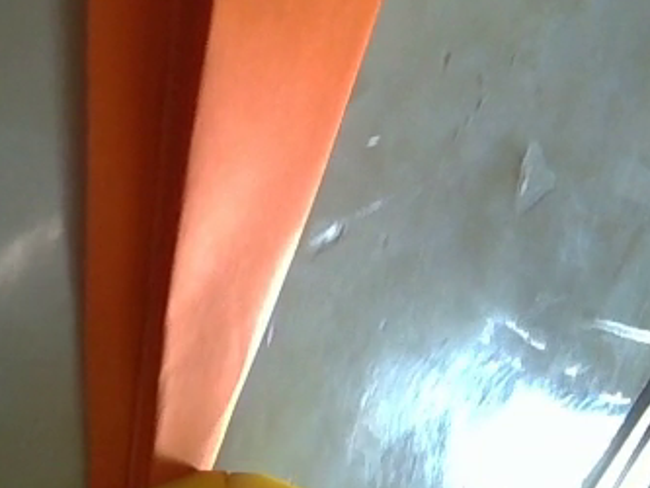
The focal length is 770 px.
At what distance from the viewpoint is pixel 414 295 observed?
12.5cm

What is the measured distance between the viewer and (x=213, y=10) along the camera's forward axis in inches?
2.89

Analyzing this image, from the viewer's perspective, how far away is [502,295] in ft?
0.497

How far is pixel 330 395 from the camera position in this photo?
0.112 metres

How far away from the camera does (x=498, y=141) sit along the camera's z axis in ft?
0.449

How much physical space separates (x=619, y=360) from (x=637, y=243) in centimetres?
3.4

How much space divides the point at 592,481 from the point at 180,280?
18.3cm

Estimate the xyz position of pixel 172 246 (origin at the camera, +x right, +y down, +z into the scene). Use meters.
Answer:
(-0.015, 0.000, 0.077)

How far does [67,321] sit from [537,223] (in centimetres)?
10.8

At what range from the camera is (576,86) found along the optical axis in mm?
159

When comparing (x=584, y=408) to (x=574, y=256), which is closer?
(x=574, y=256)

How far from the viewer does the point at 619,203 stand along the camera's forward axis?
0.637 ft

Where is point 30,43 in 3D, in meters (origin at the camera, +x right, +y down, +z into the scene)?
(-0.025, -0.017, 0.063)

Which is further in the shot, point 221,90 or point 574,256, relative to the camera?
point 574,256

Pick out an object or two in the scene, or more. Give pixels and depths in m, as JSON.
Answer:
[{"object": "folded paper", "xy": [252, 53], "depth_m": 0.080}]

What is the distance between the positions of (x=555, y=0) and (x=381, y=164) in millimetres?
57

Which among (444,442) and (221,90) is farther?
(444,442)

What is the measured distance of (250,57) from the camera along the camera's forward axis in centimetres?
7.9
